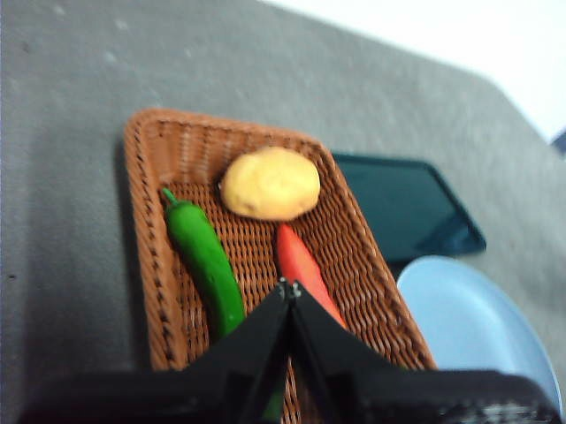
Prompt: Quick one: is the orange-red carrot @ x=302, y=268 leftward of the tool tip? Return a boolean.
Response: false

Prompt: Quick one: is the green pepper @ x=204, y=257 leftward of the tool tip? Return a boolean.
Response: true

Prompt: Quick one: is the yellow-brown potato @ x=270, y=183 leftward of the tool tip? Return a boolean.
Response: true

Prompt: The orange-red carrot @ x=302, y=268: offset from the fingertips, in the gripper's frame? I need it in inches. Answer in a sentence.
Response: The TCP reaches the orange-red carrot @ x=302, y=268 after a tool-frame translation of 0.4 inches to the right, 3.3 inches down and 6.9 inches forward.

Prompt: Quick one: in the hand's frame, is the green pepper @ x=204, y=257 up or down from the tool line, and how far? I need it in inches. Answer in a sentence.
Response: The gripper's vertical error to the green pepper @ x=204, y=257, expressed in its own frame, is 2.3 inches down.

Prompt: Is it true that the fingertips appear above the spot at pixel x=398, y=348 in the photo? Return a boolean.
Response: True.

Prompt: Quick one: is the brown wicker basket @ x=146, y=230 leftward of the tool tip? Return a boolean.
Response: true

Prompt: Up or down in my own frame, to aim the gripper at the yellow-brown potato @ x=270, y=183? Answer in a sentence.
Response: In the gripper frame, the vertical direction toward the yellow-brown potato @ x=270, y=183 is down.

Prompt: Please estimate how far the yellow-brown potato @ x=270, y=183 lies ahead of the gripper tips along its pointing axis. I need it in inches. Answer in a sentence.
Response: The yellow-brown potato @ x=270, y=183 lies ahead of the gripper tips, along the gripper axis, by 7.9 inches.

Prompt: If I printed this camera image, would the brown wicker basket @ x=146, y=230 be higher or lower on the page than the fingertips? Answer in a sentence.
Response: The brown wicker basket @ x=146, y=230 is higher in the camera image.

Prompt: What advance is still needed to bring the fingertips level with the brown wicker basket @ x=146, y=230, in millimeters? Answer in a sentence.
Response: Counting only the direction the gripper points, the brown wicker basket @ x=146, y=230 is ahead of the jaw tips by 119 millimeters.

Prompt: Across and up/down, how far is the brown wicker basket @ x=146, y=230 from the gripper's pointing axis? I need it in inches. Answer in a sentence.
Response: To center the brown wicker basket @ x=146, y=230 on the tool axis, the gripper moves 3.6 inches to the left and 1.1 inches down.

